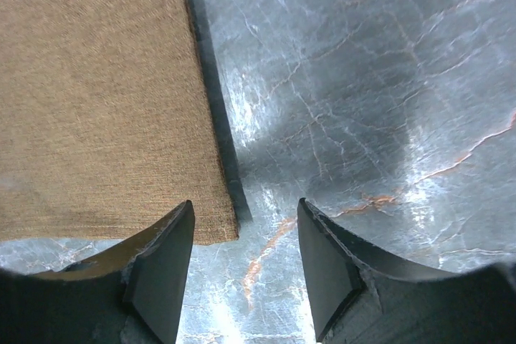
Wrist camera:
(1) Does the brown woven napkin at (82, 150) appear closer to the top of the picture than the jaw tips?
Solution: yes
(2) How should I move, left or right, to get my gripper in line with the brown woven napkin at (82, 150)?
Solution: left
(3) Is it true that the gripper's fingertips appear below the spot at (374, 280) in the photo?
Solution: no
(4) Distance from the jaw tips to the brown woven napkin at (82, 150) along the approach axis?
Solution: 5.3cm
